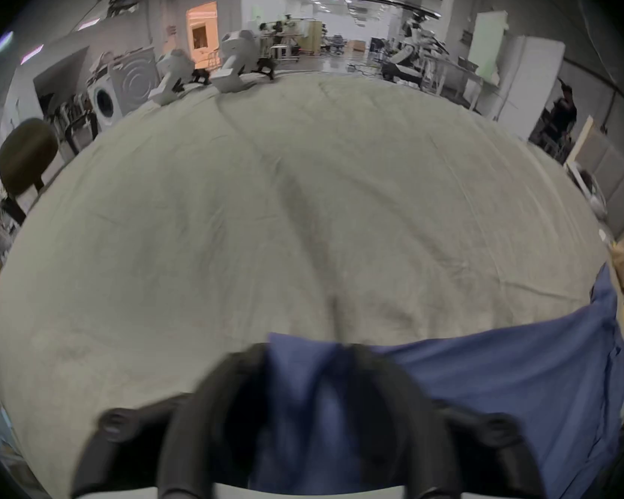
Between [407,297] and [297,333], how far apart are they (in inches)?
2.73

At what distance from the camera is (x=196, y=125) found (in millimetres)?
268

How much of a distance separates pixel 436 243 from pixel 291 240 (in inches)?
4.29

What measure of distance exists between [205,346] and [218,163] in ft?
0.584

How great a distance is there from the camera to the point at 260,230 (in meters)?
0.146

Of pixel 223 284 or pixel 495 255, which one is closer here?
pixel 223 284

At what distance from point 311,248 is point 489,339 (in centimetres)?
13.9

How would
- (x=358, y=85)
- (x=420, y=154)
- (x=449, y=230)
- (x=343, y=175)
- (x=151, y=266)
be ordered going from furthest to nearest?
(x=358, y=85) > (x=420, y=154) > (x=343, y=175) > (x=449, y=230) > (x=151, y=266)

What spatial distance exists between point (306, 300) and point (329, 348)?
0.101 ft

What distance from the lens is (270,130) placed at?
24.3 centimetres

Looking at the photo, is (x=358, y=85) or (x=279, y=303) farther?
(x=358, y=85)

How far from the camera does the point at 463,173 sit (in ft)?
0.701

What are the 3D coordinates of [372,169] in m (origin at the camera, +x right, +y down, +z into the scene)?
(0.059, -0.080, 0.196)

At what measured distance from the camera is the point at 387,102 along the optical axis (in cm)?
36.3

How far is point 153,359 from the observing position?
9.2cm

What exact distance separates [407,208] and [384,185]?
0.105ft

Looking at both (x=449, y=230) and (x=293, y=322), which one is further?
(x=449, y=230)

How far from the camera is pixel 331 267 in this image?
0.429 ft

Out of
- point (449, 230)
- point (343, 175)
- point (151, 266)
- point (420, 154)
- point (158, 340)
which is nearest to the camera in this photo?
point (158, 340)

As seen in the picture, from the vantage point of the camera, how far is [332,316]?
0.113m

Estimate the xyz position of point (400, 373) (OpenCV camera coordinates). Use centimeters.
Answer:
(3.8, 5.3, 7.6)

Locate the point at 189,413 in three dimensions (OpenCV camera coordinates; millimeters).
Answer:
(-41, 54, 49)

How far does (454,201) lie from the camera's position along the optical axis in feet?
0.586
